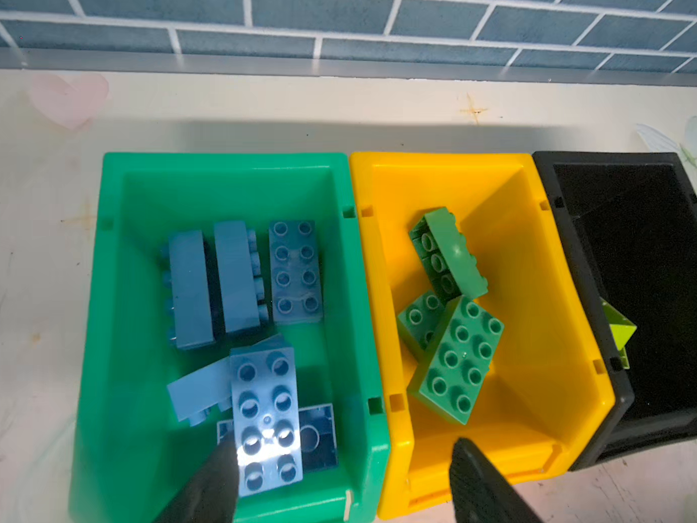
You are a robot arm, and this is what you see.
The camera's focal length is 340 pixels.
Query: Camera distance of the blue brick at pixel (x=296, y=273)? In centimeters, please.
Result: 22.1 centimeters.
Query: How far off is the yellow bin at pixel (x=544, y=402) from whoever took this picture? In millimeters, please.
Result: 206 millimeters.
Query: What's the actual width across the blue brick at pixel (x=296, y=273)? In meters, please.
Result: 0.031 meters.
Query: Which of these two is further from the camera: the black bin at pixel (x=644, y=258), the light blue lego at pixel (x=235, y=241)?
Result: The black bin.
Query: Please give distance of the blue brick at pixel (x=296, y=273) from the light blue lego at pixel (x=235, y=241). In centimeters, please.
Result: 4.2 centimeters.
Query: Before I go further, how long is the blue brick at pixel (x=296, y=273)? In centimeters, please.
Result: 6.3 centimeters.
